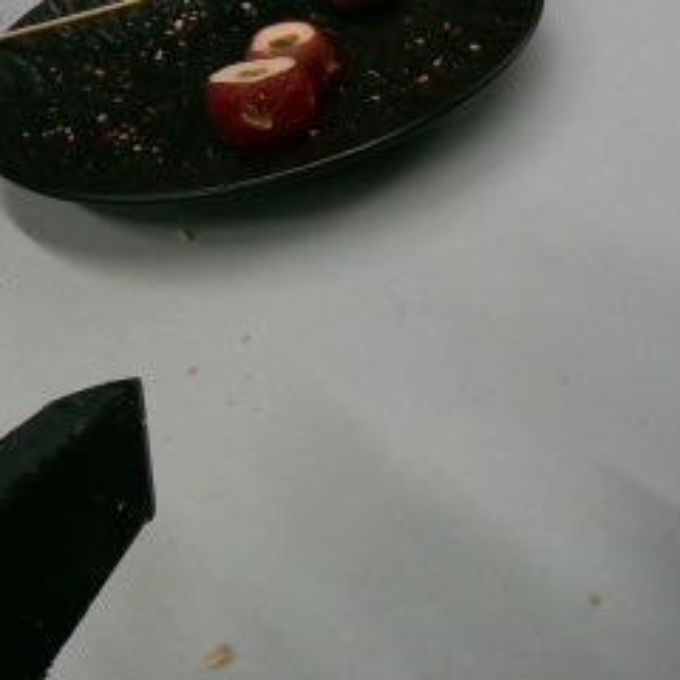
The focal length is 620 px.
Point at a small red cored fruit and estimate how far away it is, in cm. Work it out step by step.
Position in the image: (259, 92)
Opposite edges: (208, 103), (313, 103)
Size in the image = 313 - 208 = 105 px
Actual size ≈ 3.0 cm
Depth = focal length * actual size / size in the image = 620 * 3.0 / 105 = 17.7 cm
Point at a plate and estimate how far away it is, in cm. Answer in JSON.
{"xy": [86, 120], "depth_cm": 21.3}
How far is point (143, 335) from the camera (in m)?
0.164
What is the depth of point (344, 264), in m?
0.171
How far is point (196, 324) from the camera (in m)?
0.164
